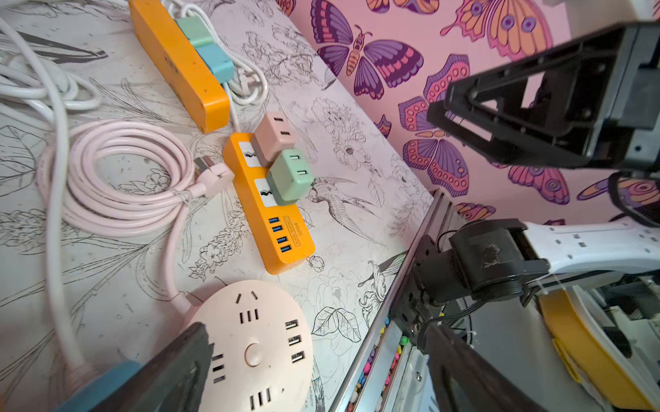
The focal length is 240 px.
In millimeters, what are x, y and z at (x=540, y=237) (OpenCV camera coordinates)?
(258, 36, 304)

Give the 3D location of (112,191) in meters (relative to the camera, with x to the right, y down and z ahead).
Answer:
(-0.187, -0.012, 0.196)

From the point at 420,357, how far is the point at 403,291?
77 mm

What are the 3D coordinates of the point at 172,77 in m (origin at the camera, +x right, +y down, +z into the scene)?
(-0.189, -0.144, 0.273)

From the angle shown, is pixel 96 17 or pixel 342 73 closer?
pixel 96 17

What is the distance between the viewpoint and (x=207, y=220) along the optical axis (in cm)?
23.8

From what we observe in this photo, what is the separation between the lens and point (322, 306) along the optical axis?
0.270 metres

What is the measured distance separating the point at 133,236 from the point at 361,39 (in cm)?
59.4

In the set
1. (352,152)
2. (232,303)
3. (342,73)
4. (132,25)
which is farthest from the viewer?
(342,73)

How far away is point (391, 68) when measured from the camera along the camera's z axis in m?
0.557

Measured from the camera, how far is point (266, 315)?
20.0cm

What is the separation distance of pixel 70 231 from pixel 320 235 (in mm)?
235

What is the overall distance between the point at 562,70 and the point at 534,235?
224mm

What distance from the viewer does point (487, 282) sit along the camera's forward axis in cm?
28.5

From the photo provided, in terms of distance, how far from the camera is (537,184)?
51.5 cm

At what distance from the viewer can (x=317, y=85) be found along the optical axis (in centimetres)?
51.4

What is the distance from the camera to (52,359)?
14.0 centimetres

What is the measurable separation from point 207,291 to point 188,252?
0.126ft

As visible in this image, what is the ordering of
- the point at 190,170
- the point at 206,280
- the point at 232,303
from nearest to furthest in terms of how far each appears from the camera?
the point at 232,303
the point at 206,280
the point at 190,170

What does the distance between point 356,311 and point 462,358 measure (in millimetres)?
236

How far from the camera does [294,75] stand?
0.480m

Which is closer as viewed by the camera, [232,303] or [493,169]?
[232,303]

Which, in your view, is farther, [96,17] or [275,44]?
[275,44]
